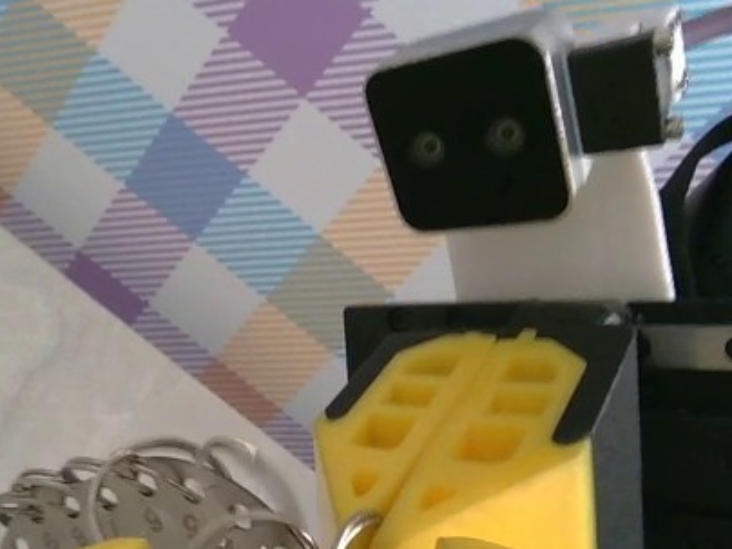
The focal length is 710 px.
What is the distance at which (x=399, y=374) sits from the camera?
14.6cm

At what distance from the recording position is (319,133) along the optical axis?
2.080 ft

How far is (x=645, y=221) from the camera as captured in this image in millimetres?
163

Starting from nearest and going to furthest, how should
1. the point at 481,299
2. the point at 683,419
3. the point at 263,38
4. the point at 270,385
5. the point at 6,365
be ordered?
the point at 683,419 < the point at 481,299 < the point at 6,365 < the point at 263,38 < the point at 270,385

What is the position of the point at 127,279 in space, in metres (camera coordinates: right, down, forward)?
(-0.242, 0.005, 0.703)

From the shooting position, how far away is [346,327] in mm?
188

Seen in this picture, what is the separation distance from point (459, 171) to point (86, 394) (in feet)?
1.502

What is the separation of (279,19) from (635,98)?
503 mm

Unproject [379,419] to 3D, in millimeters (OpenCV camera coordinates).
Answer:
(2, 27, 132)

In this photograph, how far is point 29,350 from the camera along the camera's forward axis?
0.531 metres

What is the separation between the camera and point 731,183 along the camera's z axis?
219 millimetres

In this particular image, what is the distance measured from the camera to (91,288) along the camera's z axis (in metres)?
0.710

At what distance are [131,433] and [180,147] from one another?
0.268 m

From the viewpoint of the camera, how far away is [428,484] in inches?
4.33

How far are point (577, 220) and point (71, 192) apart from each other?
61.5cm

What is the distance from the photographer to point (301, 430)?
745 millimetres

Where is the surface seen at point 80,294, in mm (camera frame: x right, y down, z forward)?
(-259, 18, 623)

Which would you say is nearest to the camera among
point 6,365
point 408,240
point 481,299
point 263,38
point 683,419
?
point 683,419

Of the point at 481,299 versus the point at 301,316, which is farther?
the point at 301,316

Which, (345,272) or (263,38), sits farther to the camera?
(345,272)

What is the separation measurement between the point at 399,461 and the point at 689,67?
22.12 inches

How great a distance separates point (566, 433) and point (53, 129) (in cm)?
65.4

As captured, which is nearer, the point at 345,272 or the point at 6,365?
the point at 6,365
